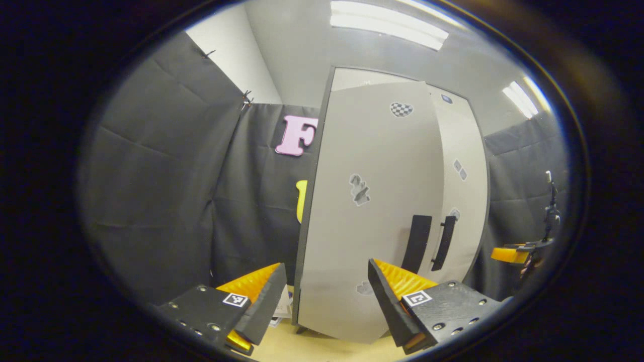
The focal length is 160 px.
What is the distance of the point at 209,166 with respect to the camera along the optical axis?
80.3 cm

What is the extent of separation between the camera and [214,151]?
0.833 m

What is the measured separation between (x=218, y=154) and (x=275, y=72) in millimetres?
1881

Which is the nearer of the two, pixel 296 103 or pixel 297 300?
pixel 297 300

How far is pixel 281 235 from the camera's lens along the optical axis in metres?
0.902

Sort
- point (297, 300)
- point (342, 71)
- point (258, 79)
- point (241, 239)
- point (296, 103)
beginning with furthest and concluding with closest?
point (296, 103), point (258, 79), point (241, 239), point (342, 71), point (297, 300)

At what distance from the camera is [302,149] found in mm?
1045

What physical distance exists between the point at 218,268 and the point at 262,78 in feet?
7.930

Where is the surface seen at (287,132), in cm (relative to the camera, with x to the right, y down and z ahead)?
(-24.8, -39.6, 105.5)

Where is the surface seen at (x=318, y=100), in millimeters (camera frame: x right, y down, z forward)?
(-74, -1624, 2464)

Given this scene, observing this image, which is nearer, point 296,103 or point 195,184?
point 195,184

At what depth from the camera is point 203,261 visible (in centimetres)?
65.6

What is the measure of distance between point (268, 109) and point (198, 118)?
57.9cm

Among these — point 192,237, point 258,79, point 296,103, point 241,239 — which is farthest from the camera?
point 296,103

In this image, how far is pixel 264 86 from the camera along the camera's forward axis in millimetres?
1749

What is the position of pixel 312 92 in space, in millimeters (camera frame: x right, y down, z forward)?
(-168, -1686, 2241)

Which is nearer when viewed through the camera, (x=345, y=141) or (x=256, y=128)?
(x=345, y=141)

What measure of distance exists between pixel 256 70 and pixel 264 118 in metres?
1.213

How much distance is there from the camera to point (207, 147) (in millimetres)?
765

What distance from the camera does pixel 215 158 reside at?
849 millimetres

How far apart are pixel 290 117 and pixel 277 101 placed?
5.462 ft

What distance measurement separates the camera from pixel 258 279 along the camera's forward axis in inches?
3.64

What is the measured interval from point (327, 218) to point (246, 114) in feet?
3.863
